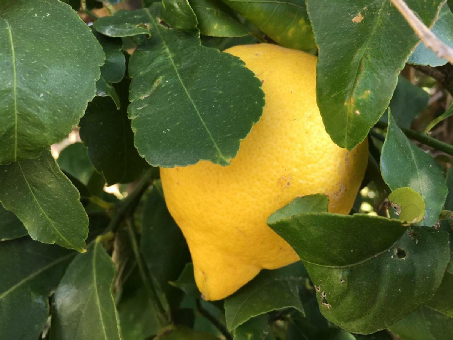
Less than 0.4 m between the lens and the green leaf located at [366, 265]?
Yes.
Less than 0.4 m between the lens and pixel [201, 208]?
Yes.
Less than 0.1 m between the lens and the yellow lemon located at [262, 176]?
No.
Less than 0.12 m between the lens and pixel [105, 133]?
No.
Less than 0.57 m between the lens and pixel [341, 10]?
Yes.
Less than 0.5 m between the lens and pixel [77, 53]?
Yes.
